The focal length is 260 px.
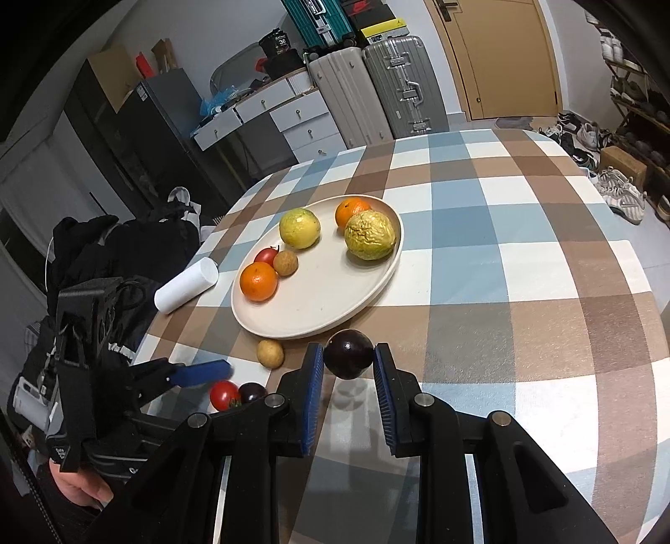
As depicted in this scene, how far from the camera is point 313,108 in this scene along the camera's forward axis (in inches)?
48.88

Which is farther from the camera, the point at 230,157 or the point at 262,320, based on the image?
the point at 230,157

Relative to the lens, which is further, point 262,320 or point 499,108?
point 499,108

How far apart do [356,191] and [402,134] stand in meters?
1.26

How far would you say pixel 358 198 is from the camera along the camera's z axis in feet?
0.90

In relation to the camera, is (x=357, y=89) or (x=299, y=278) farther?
(x=357, y=89)

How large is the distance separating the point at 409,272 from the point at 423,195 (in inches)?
5.10

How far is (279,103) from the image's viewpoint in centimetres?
122.5

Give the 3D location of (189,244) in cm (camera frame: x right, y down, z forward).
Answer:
(-49.7, -14.4, 69.1)

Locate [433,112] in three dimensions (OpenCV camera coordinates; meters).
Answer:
(0.492, -1.009, 1.145)

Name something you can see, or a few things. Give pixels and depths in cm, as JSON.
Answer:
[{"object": "checked tablecloth", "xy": [524, 260], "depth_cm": 18.7}]

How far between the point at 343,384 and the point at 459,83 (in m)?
2.11

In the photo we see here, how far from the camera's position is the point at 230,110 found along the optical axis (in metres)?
1.23

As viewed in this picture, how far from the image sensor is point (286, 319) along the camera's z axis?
0.805 ft

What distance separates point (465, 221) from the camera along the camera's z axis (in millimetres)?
242

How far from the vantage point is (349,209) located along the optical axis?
0.27m

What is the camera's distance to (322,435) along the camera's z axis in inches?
6.45

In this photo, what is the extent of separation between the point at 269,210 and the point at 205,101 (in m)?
1.82
